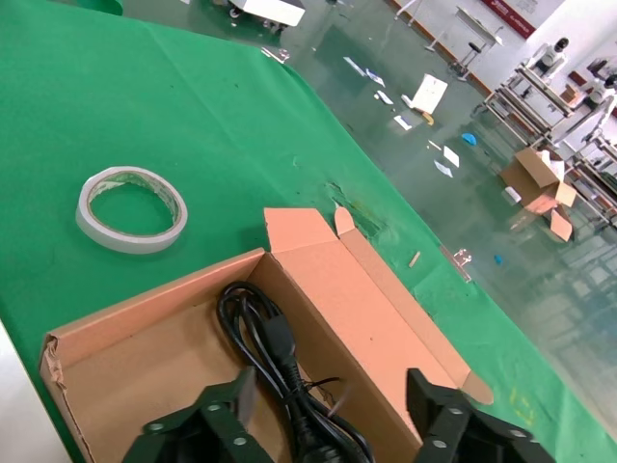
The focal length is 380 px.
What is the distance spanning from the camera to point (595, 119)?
19.163 ft

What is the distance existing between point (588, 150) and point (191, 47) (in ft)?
22.69

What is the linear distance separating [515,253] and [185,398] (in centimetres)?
342.5

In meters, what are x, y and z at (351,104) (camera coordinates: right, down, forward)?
(0.338, -1.072, 3.131)

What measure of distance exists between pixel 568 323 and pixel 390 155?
1924mm

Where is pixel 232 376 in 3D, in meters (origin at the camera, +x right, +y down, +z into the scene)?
(-0.062, 0.114, 0.301)

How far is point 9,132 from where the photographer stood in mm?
324

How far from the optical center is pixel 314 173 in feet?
1.86

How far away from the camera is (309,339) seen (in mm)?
333

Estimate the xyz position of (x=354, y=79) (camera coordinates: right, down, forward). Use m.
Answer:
(0.414, -1.461, 3.567)

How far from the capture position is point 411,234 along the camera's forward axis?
61.5 cm

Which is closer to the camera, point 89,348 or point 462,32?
point 89,348

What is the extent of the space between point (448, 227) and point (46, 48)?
8.692ft

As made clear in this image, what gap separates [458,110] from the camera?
16.526ft

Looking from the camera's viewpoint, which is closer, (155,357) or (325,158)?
(155,357)

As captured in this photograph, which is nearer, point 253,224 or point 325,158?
point 253,224

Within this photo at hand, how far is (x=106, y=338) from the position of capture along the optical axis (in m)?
0.24

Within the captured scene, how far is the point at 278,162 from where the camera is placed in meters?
0.53

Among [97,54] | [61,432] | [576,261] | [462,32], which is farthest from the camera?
[462,32]

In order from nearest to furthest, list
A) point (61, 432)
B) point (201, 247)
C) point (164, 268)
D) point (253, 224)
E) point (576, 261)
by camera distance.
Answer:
point (61, 432) → point (164, 268) → point (201, 247) → point (253, 224) → point (576, 261)

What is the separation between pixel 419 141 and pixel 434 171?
0.41 m

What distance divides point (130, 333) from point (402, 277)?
0.36 m

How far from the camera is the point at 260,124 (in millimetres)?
568
